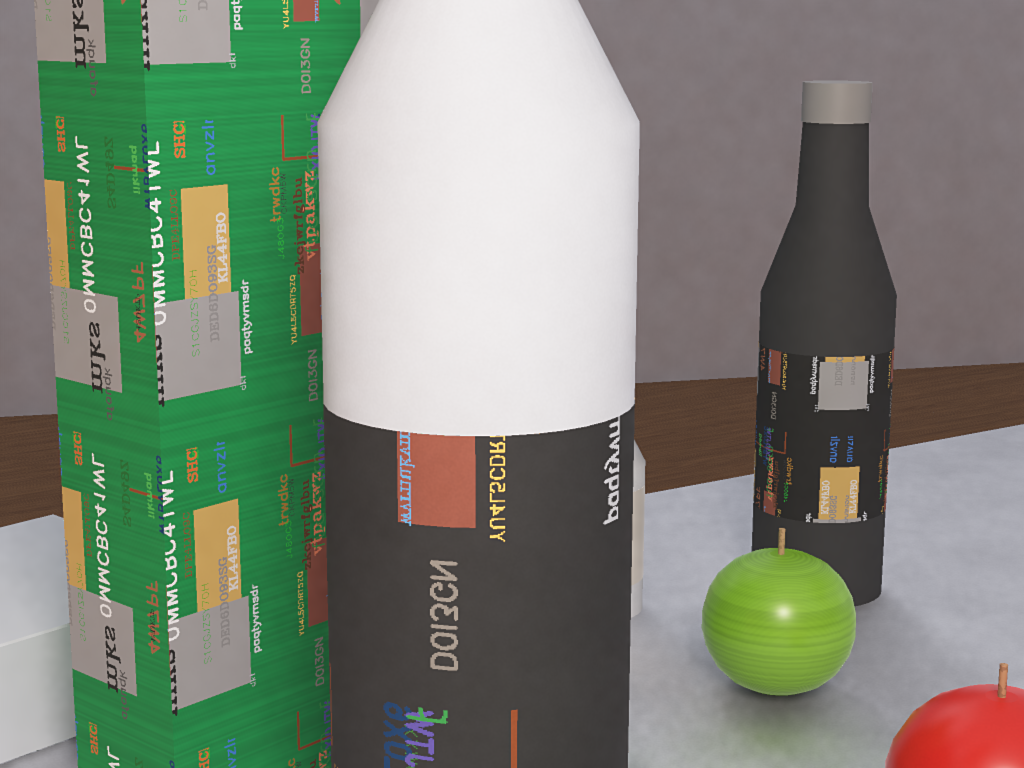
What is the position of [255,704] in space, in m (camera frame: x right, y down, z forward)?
(-0.084, 0.106, 0.562)

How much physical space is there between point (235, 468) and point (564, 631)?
136 millimetres

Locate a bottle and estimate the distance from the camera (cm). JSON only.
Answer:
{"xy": [827, 354], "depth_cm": 73.8}

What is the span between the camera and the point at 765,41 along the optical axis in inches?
162.82

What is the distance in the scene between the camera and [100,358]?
530 mm

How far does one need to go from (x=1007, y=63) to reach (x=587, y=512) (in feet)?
13.541

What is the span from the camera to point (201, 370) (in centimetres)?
52.4

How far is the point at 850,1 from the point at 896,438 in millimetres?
1149

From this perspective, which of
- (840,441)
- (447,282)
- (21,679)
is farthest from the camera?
(840,441)

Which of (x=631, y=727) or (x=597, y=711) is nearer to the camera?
(x=597, y=711)

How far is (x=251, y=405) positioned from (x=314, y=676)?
10.2 centimetres

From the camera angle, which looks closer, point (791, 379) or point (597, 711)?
point (597, 711)

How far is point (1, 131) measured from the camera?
3748mm

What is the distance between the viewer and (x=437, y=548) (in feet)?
1.471

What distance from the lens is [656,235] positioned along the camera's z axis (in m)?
4.173

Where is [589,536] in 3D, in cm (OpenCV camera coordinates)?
(2.1, 4.1, 45.9)

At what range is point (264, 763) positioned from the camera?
0.569 m

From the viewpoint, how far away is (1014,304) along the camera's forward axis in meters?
4.456
